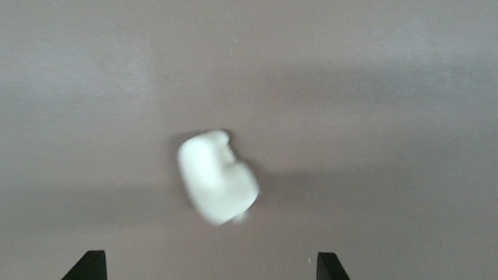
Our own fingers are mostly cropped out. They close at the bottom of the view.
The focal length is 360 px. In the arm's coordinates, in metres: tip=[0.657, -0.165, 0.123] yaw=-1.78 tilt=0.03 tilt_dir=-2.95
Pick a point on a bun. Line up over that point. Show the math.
Bun: at (217, 176)
Spot straight below the gripper: (218, 199)
Offset right in the image ≈ -0.001 m
Offset up in the image ≈ 0.018 m
Image right, in the arm's axes = (cos(yaw), sin(yaw)) = (cos(-1.78), sin(-1.78)) = (-0.208, -0.978)
Image up, in the arm's axes = (-sin(yaw), cos(yaw)) = (0.978, -0.208)
Move = offset right × image right + offset up × image up = -0.001 × (-0.208, -0.978) + 0.018 × (0.978, -0.208) = (0.018, -0.003) m
Goal = tip + move = (0.657, -0.165) + (0.018, -0.003) = (0.675, -0.168) m
Length of the move = √(0.018² + (-0.003)²) = 0.018 m
Lined up already (within 0.02 m)? 0.018 < 0.02, so yes
